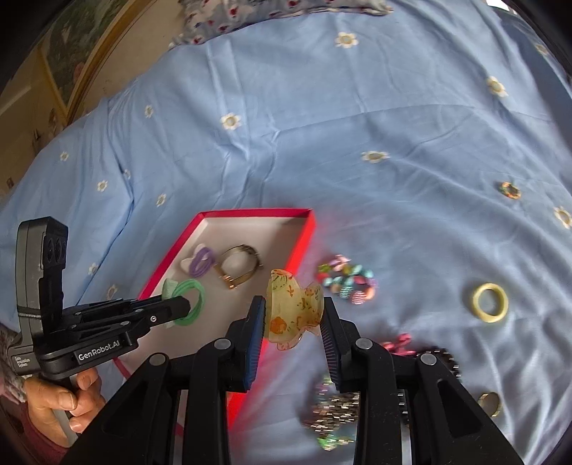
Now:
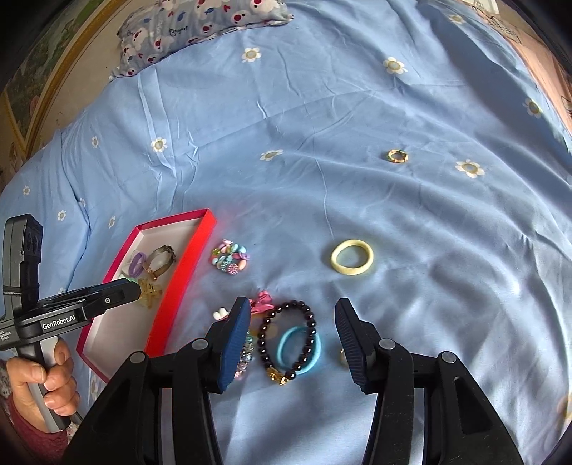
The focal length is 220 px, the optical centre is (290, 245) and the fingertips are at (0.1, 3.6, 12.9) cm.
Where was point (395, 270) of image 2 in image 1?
[520, 320]
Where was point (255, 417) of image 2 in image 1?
out of view
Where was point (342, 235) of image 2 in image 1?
[480, 276]
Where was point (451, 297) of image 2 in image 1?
[555, 350]
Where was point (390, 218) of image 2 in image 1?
[518, 263]
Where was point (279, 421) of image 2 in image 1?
out of view
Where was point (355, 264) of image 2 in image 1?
[491, 310]
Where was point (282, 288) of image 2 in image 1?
[420, 330]
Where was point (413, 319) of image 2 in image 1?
[531, 371]
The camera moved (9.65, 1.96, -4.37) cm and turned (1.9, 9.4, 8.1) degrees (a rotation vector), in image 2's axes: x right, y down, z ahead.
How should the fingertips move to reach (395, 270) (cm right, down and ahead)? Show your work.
In image 1: (520, 320)
Lens distortion: too large to triangulate
Estimated depth ≈ 16.8 cm
Right of the camera ≈ 8.8 cm
Down from the camera ≈ 2.1 cm
Offset = (right, down, depth) - fingertips = (8.8, 2.1, 16.8) - (0.1, 3.6, 12.9) = (8.7, -1.5, 3.9) cm
Would closing now pinch that exact spot? no
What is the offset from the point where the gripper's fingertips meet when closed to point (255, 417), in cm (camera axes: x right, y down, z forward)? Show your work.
In image 1: out of view, so can't triangulate
Estimated depth ≈ 12.2 cm
Right of the camera ≈ -2.5 cm
Down from the camera ≈ 12.5 cm
Offset = (right, down, depth) - fingertips = (-2.5, 12.5, 12.2) - (0.1, 3.6, 12.9) = (-2.6, 8.9, -0.7) cm
Would closing now pinch that exact spot? no
